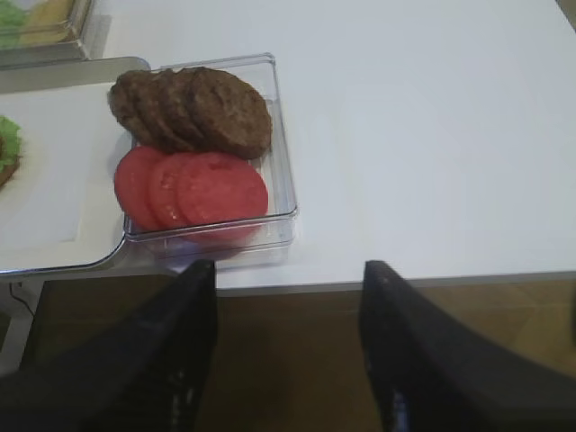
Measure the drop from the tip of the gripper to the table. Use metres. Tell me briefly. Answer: The fingertips are 0.213 metres off the table.
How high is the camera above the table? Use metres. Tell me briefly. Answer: The camera is 0.329 metres above the table.
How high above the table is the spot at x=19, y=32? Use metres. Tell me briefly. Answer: The spot at x=19, y=32 is 0.060 metres above the table.
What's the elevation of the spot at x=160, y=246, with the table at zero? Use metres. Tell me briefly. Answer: The spot at x=160, y=246 is 0.022 metres above the table.
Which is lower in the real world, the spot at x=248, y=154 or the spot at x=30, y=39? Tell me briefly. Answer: The one that's lower is the spot at x=248, y=154.
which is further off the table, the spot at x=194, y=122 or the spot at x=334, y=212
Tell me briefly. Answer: The one that's higher is the spot at x=194, y=122.
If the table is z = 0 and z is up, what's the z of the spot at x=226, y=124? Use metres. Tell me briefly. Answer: Measured up from the table, the spot at x=226, y=124 is at 0.048 metres.
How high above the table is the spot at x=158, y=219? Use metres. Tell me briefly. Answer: The spot at x=158, y=219 is 0.047 metres above the table.
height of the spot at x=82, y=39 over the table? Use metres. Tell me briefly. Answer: Relative to the table, the height of the spot at x=82, y=39 is 0.046 metres.
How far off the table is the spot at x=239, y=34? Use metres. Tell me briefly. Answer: Measured up from the table, the spot at x=239, y=34 is at 0.000 metres.
